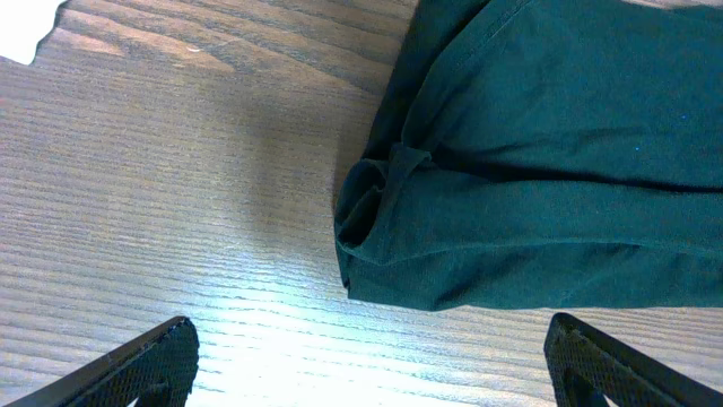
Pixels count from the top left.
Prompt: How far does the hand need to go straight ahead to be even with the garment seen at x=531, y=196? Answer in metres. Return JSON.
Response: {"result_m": 0.125}

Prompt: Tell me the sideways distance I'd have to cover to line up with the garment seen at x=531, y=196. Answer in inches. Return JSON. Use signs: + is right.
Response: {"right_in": 3.9}

